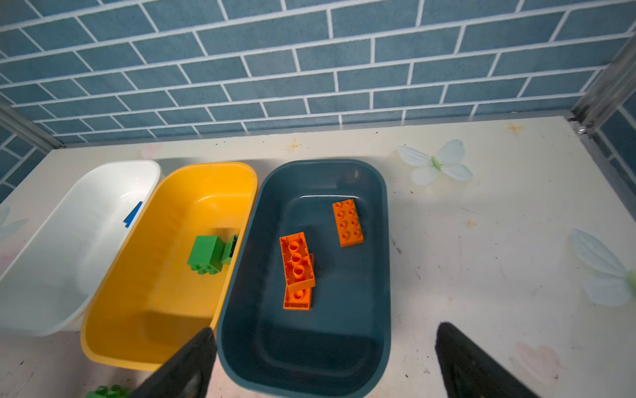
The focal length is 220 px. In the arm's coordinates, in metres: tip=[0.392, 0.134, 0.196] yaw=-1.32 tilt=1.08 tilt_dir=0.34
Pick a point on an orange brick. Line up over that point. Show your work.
Orange brick: pixel (347, 223)
Where the gripper would land: (350, 358)
Error right in the picture ~ 0.009 m
Error up in the picture ~ 0.148 m
Picture right, in the arm's axes = (cos(yaw), sin(yaw)) = (cos(-1.32), sin(-1.32)) = (0.248, -0.969)
Picture up, in the arm's axes = (-sin(yaw), cos(yaw)) = (0.969, 0.248)
Move = error right * picture right + error up * picture up = 0.009 * (0.248, -0.969) + 0.148 * (0.969, 0.248) = (0.146, 0.028) m
Goal = tip + move = (0.392, 0.134) + (0.146, 0.028) = (0.538, 0.162) m
Distance to move = sqrt(0.146**2 + 0.028**2) = 0.149 m
Lined up to begin with (within 0.02 m)? 0.149 >= 0.02, so no
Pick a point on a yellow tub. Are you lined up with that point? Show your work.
Yellow tub: pixel (155, 301)
Where the gripper would land: (350, 358)
Error right in the picture ~ -0.262 m
Error up in the picture ~ 0.065 m
Picture right, in the arm's axes = (cos(yaw), sin(yaw)) = (cos(-1.32), sin(-1.32)) = (0.248, -0.969)
Picture up, in the arm's axes = (-sin(yaw), cos(yaw)) = (0.969, 0.248)
Move = error right * picture right + error up * picture up = -0.262 * (0.248, -0.969) + 0.065 * (0.969, 0.248) = (-0.002, 0.270) m
Goal = tip + move = (0.392, 0.134) + (-0.002, 0.270) = (0.390, 0.404) m
Distance to move = sqrt((-0.002)**2 + 0.270**2) = 0.270 m
Lined up (within 0.02 m)? 0.270 >= 0.02, so no
